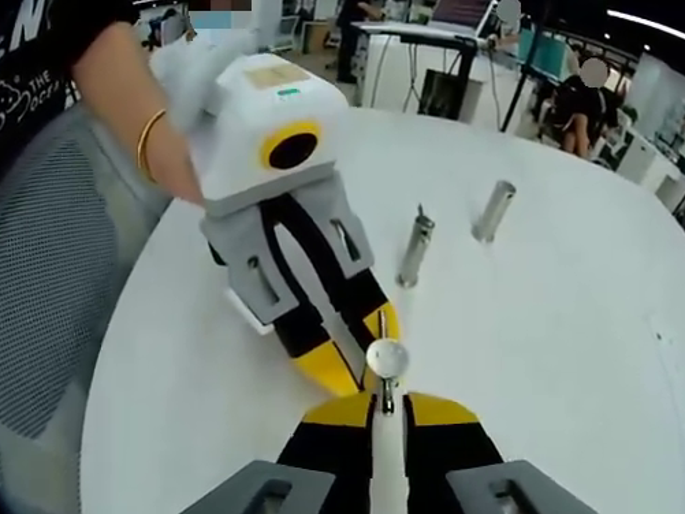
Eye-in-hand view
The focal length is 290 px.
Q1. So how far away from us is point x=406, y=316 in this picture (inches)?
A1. 8.1 inches

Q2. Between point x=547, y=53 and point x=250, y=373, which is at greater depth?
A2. Point x=547, y=53

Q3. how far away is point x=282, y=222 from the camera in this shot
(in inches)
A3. 6.6 inches

